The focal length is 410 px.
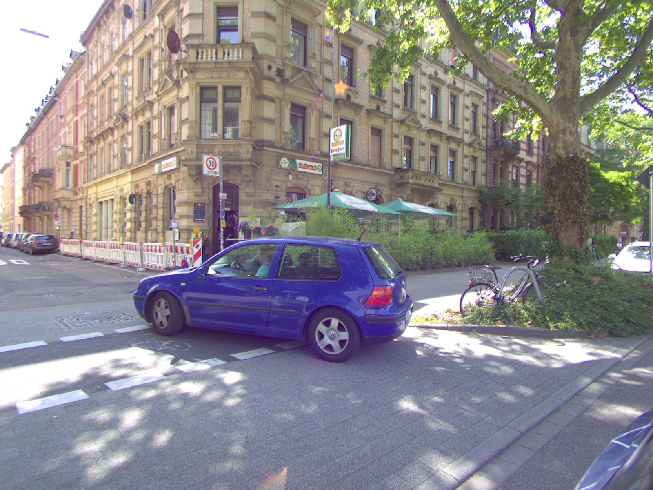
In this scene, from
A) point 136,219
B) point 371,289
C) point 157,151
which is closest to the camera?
point 371,289

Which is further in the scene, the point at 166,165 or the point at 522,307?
the point at 166,165

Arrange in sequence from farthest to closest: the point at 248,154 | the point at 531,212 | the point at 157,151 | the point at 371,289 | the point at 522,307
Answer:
the point at 531,212
the point at 157,151
the point at 248,154
the point at 522,307
the point at 371,289

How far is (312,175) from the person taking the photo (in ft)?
64.0

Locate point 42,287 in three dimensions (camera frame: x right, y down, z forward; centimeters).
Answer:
(-784, 114, 1071)

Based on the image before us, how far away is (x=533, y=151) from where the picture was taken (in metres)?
38.4

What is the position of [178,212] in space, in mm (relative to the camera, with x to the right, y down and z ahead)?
(-6839, -1442, 18254)

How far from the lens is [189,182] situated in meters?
17.5

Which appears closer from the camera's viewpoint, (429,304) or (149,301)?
(149,301)

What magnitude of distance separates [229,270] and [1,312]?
4.67 metres

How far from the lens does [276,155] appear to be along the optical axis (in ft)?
59.0

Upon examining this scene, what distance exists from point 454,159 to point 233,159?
734 inches

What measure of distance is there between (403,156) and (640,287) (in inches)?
703

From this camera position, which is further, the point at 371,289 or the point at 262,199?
the point at 262,199

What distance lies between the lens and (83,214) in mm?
31330

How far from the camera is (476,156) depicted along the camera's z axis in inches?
1243

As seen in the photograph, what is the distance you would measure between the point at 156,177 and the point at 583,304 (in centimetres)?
1886

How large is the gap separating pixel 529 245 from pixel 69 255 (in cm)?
2747

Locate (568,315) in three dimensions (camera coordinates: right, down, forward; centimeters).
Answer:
(386, 108, 678)

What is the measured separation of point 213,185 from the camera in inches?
698

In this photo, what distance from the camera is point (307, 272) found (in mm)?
5361

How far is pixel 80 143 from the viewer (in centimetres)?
3256

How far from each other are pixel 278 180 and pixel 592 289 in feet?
43.3
